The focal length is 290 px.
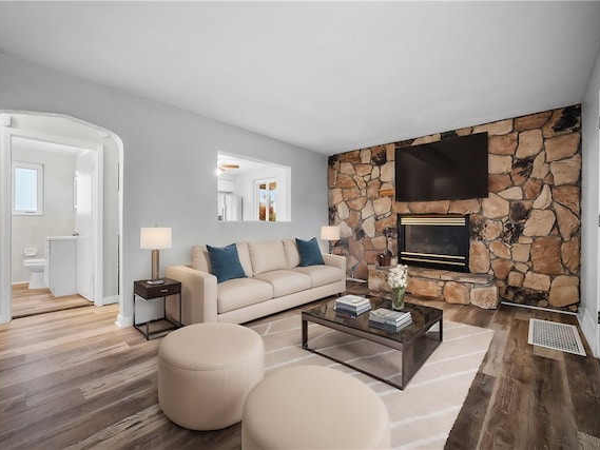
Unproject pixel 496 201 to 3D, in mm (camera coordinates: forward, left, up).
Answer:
(4060, -2716, 322)

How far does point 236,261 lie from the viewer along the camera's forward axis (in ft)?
11.5

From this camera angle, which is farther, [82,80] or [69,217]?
[69,217]

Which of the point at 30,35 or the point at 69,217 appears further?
the point at 69,217

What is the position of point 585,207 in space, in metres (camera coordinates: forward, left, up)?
(3.21, -3.12, 0.20)

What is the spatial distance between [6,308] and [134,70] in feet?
9.41

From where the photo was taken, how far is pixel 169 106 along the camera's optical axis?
3421mm

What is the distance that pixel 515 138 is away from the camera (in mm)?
3896

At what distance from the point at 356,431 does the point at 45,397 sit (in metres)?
2.03

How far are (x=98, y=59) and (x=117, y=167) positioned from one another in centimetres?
194

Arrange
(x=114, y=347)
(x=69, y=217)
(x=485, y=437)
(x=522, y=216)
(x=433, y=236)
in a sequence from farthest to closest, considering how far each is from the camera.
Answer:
(x=69, y=217)
(x=433, y=236)
(x=522, y=216)
(x=114, y=347)
(x=485, y=437)

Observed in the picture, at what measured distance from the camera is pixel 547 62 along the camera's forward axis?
8.29ft

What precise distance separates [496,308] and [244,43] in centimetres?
408

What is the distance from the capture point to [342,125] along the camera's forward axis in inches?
163

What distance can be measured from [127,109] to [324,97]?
2.10 m

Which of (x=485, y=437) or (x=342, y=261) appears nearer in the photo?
(x=485, y=437)

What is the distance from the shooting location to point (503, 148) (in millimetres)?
3987

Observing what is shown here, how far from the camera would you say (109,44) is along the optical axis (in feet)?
7.42

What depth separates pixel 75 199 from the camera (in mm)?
5278

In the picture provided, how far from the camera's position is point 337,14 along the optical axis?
6.32 ft

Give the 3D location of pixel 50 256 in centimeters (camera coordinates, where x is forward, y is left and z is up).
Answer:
(424, 362, -46)

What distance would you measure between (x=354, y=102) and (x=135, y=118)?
7.94 ft

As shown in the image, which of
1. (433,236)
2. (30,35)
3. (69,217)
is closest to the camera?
(30,35)
